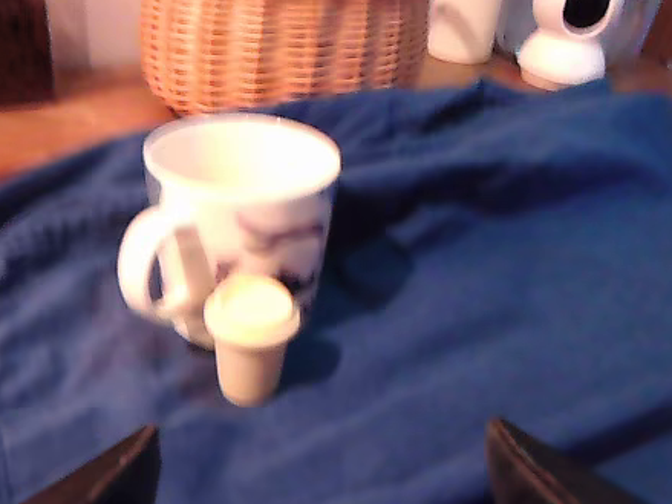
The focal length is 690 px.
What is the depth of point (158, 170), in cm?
27.2
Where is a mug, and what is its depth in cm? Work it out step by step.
Location: (259, 163)
Edge pixels: (203, 345), (249, 113)
Apparent size = √((249 − 203)² + (345 − 113)²) = 237 px
Physical size ≈ 11.1 cm
Depth = focal length × physical size / apparent size = 690 × 11.1 / 237 = 32.3 cm
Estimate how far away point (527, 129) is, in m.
0.428
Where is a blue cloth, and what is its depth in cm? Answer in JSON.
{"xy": [551, 262], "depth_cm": 38.1}
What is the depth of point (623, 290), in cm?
36.0
